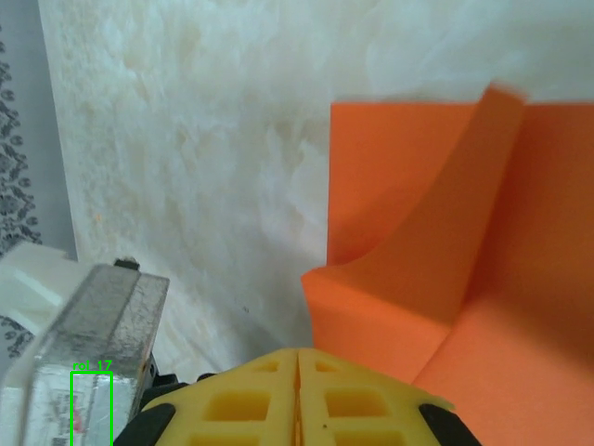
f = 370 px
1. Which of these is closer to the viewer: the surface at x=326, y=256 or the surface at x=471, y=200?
surface at x=471, y=200
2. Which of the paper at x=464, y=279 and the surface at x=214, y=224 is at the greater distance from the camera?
surface at x=214, y=224
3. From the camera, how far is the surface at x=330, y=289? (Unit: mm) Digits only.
132
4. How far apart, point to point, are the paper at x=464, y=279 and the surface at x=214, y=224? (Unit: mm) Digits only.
146
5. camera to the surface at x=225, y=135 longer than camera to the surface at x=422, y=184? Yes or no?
Yes
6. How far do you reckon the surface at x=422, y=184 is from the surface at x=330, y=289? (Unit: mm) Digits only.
49
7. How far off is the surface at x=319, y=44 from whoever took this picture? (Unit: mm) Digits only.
130
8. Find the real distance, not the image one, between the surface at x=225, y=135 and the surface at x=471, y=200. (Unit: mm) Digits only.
129
